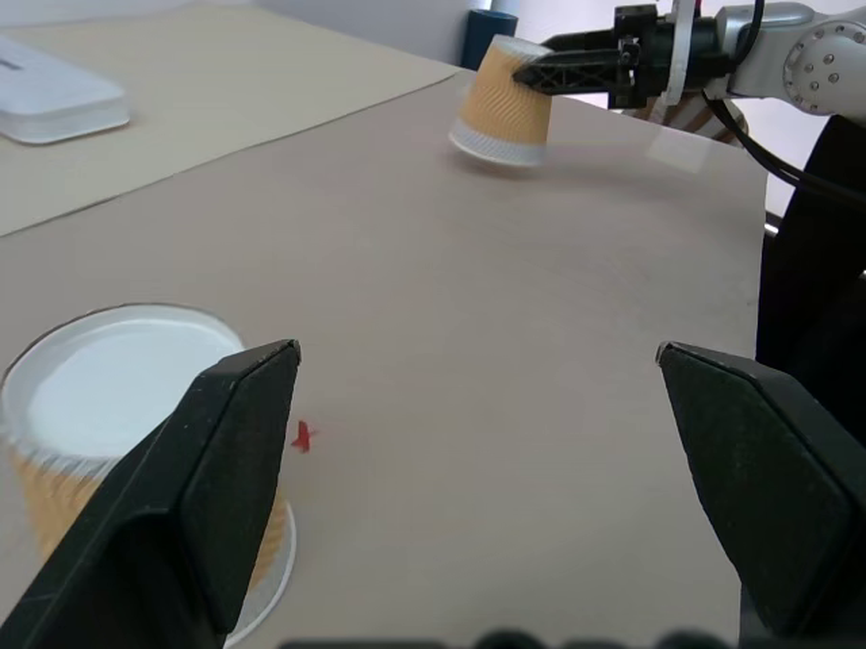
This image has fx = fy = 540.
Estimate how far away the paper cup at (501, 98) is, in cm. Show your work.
Actual span ~ 6.6 cm
Edges: (470, 91), (550, 111)
Span in the image = sqrt((550 - 470)**2 + (111 - 91)**2) = 82 px
Distance = focal length * actual span / span in the image = 540 * 6.6 / 82 = 43.5 cm
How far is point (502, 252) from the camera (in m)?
0.36
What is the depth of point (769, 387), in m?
0.07
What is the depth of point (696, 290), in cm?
35.6
